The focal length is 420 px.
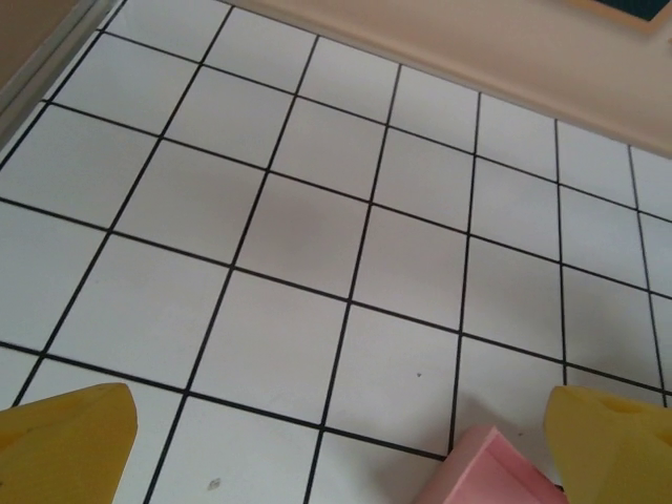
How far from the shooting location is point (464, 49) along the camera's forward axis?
1.591 ft

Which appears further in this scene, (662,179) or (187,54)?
(662,179)

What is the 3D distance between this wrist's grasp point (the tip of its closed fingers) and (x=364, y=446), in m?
0.233

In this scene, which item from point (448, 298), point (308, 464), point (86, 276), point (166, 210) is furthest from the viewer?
point (448, 298)

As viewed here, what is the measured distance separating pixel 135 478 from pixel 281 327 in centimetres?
13.6

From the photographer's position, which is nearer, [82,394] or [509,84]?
[82,394]

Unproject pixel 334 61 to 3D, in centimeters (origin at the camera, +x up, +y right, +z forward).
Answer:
(21.4, 0.0, 45.8)

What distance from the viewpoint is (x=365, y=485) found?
0.289 meters

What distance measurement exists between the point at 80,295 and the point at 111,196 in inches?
3.37

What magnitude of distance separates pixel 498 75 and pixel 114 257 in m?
0.466

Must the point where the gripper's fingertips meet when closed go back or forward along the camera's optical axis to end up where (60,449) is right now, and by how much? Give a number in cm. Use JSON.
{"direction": "back", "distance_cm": 2.3}

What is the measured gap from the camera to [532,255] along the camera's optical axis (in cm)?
40.5

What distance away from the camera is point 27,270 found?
11.82 inches

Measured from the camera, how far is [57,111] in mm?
360

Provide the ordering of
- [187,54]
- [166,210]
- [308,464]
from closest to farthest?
1. [308,464]
2. [166,210]
3. [187,54]

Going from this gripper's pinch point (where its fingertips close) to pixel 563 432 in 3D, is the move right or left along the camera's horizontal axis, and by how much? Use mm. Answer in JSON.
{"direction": "right", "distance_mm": 47}

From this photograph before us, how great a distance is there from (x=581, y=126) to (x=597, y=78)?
0.055 m

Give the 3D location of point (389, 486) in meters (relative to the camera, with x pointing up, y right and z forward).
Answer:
(-0.165, 0.039, 0.292)

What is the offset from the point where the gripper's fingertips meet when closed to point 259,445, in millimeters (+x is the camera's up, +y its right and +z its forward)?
(-98, -53, 192)

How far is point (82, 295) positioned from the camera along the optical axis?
301 mm

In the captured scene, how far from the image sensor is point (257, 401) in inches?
11.71

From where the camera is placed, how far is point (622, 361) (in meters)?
0.376

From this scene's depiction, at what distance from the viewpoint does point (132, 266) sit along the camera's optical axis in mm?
318

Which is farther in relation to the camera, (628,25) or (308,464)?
(628,25)

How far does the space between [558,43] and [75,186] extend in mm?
507

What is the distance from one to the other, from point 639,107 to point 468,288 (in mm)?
346

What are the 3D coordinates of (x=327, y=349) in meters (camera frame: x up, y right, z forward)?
(-0.074, -0.005, 0.324)
